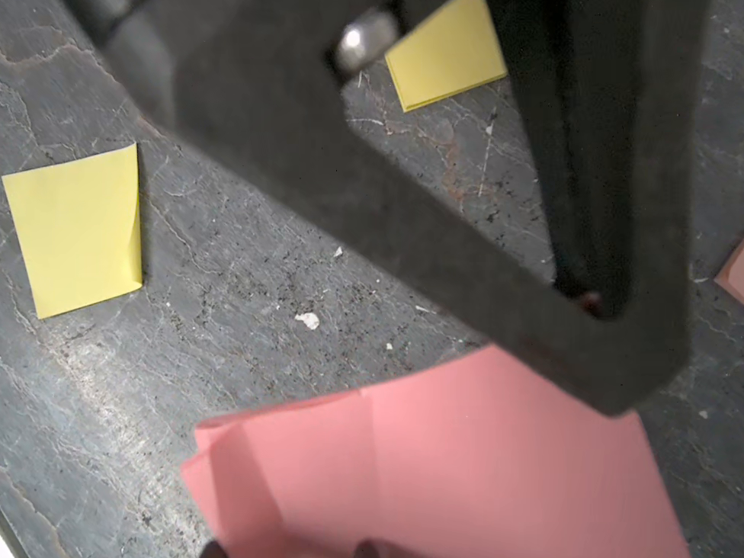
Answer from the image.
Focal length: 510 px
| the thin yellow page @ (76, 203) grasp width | 6.5 cm |
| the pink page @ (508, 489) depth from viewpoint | 8.4 cm |
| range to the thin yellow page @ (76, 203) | 28.5 cm |
